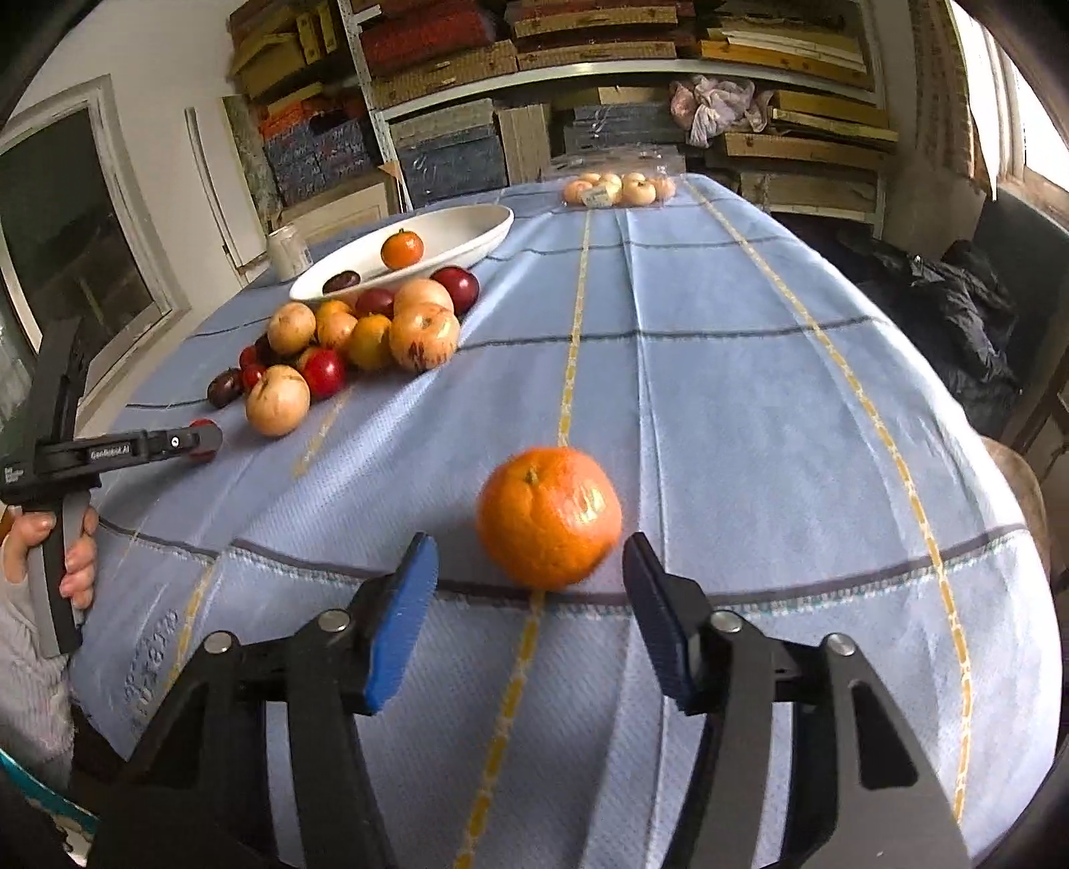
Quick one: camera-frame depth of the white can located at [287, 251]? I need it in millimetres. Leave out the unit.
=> 532
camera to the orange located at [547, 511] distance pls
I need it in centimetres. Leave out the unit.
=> 11.7
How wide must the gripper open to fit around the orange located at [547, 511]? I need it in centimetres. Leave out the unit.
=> 4.4
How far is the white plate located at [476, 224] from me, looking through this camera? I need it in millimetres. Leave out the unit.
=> 447
